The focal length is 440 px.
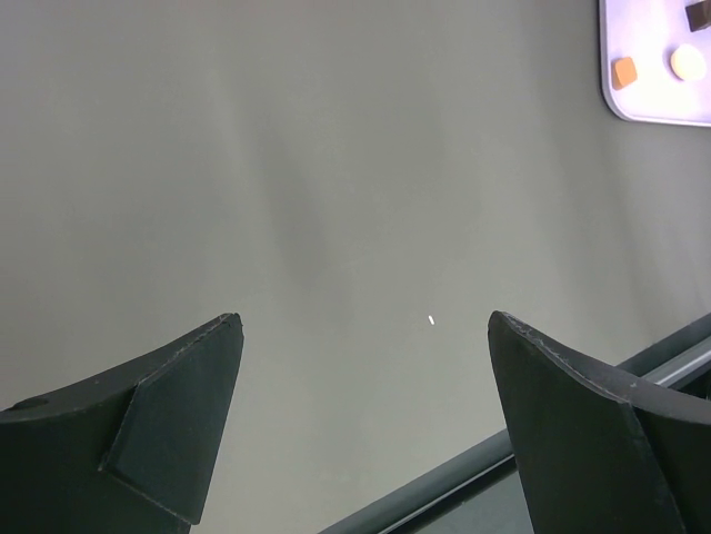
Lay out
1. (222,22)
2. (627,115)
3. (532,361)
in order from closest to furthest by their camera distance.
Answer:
1. (532,361)
2. (222,22)
3. (627,115)

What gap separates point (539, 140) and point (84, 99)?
352 mm

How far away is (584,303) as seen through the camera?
411 millimetres

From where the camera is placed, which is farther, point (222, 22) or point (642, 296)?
point (642, 296)

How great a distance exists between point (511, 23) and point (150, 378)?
409 millimetres

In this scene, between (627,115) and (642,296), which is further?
(642,296)

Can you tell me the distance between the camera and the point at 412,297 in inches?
13.59

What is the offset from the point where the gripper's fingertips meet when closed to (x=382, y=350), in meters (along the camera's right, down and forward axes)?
(0.016, 0.045, 0.188)

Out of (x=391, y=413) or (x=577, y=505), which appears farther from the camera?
(x=391, y=413)

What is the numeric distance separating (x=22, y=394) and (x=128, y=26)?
234 mm

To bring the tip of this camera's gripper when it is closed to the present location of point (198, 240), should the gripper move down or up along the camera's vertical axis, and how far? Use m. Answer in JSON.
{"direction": "up", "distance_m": 0.037}

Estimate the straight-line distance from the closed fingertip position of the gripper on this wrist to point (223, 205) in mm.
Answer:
182

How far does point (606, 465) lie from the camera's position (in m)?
0.076

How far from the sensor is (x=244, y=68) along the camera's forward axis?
296 millimetres

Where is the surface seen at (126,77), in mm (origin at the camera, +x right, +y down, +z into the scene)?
(-148, -120, 270)

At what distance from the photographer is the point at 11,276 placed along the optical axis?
25.1cm

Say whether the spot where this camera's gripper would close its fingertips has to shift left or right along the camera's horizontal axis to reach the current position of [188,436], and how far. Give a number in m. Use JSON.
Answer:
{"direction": "left", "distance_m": 0.043}

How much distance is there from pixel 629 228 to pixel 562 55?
0.591 feet

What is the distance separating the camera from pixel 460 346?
36.3cm

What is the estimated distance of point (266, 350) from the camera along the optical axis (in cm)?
30.5

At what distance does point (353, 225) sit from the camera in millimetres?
326

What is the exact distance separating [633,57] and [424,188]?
0.274 metres

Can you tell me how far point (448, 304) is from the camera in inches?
14.06

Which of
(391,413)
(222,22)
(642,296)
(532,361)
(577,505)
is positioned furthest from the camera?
(642,296)

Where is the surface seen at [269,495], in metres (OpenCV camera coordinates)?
(-0.066, 0.163, 0.308)

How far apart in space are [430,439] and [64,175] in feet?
1.057

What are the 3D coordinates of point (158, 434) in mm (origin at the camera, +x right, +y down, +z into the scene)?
(-43, 35, 90)
